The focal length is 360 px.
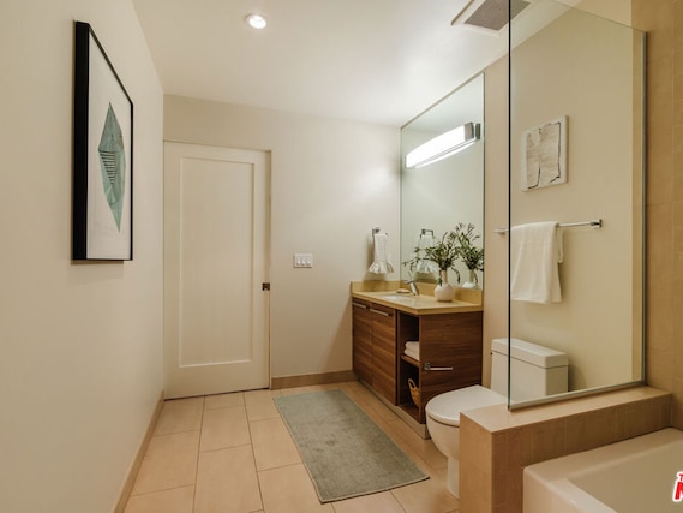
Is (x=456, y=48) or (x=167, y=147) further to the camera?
(x=167, y=147)

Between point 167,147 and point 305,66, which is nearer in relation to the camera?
point 305,66

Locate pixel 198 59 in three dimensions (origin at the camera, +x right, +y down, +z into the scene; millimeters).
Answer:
(-942, -1300, 2405)

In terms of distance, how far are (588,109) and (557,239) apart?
0.58 metres

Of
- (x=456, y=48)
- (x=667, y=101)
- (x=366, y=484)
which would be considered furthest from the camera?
(x=456, y=48)

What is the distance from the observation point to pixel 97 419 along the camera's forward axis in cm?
137

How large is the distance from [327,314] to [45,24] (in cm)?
273

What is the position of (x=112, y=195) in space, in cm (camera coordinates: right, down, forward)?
(-94, -25, 150)

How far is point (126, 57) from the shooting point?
71.1 inches

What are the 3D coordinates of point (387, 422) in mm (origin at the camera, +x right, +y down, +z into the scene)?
(324, 1175, 2566)

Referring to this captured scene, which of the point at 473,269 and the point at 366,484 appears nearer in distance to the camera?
the point at 366,484

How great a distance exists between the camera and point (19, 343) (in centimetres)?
86

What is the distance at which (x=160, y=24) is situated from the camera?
6.71 ft

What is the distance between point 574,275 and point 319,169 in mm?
2287

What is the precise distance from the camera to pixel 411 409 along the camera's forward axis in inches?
101

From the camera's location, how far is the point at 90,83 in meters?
1.23

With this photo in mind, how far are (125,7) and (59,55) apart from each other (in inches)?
37.4

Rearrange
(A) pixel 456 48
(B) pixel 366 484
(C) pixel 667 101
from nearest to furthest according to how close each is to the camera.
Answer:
1. (C) pixel 667 101
2. (B) pixel 366 484
3. (A) pixel 456 48

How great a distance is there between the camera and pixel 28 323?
2.94ft

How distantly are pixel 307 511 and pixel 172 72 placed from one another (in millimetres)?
2835

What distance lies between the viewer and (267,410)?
2804 millimetres

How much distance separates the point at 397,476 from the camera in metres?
1.94

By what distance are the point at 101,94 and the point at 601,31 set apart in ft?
6.83
